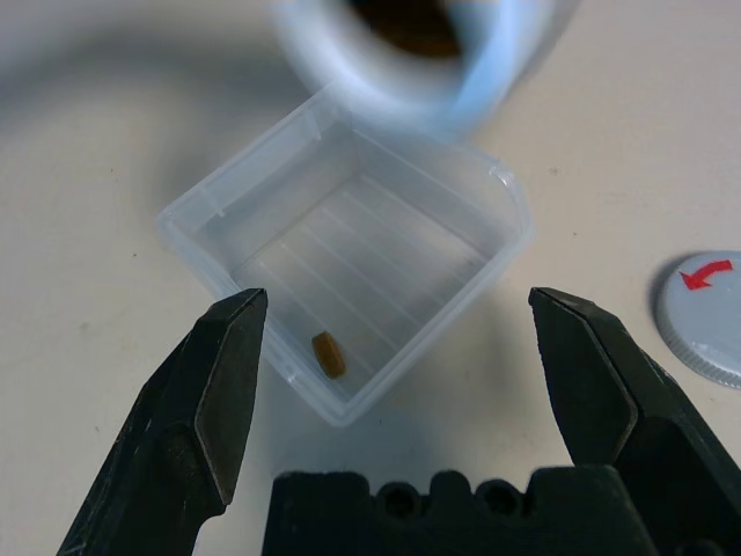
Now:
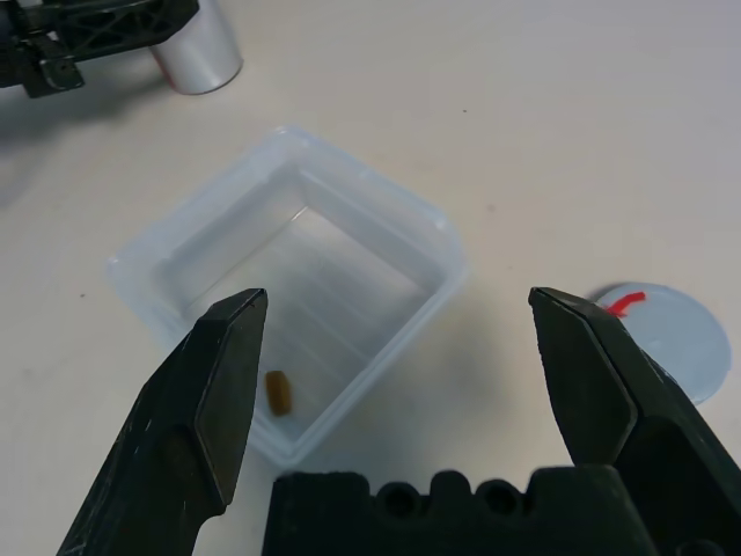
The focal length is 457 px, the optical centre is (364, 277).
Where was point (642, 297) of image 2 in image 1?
[727, 266]
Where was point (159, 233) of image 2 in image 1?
[211, 192]
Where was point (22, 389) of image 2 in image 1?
[83, 342]
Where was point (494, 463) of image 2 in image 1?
[554, 437]
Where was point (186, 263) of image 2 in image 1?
[238, 223]
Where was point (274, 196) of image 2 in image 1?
[326, 156]
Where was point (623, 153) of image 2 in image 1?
[711, 109]
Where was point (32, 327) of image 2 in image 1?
[92, 283]
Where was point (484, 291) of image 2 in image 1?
[546, 257]
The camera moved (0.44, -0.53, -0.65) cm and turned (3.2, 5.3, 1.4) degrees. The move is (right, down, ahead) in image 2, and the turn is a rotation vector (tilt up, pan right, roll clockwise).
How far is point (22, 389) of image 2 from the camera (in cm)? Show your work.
Same point in image 1: (83, 342)
Lens distortion: small
Corrected for the turn = (83, 342) rotated by (-3.2, -5.3, -1.4) degrees = (20, 381)
Disparity in y = 381 − 389 = -8 px, too small to triangulate
Estimated depth ≈ 19.3 cm
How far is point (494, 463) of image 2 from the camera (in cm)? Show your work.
Same point in image 1: (554, 437)
Lens distortion: small
Corrected for the turn = (554, 437) rotated by (-3.2, -5.3, -1.4) degrees = (514, 456)
Disparity in x = 514 − 494 = 20 px
Pixels from centre = 514 − 364 = 150 px
Depth = (focal length × move right − pixels from centre × move ahead) ÷ disparity = (457 × 0.44 − 150 × (-0.65)) ÷ 20 = (201.08 − (-97.5)) ÷ 20 = 298.58 ÷ 20 = 14.9 cm
